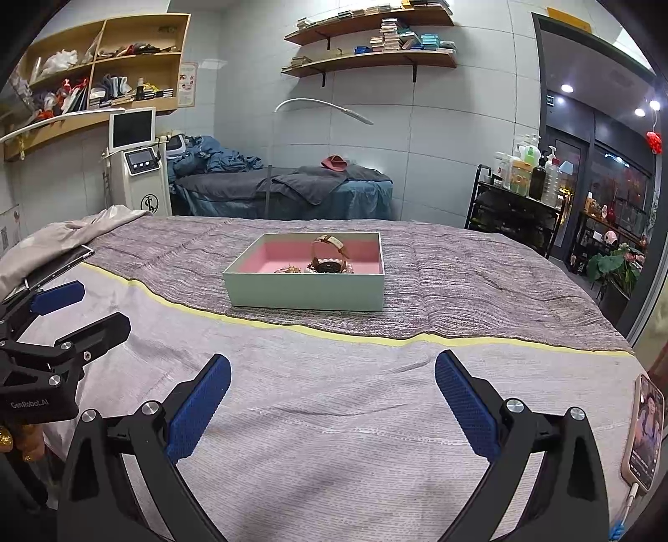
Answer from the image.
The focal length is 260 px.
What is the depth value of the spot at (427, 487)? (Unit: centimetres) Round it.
Its depth is about 11 cm.
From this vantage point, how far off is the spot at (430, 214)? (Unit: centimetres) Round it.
It's roughly 137 cm from the lens.
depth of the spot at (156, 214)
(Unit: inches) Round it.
Roughly 51 in from the viewpoint.
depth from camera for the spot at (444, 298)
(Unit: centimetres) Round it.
Depth: 30 cm.
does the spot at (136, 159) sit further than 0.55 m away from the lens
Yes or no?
Yes.
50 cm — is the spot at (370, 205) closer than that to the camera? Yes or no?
No.
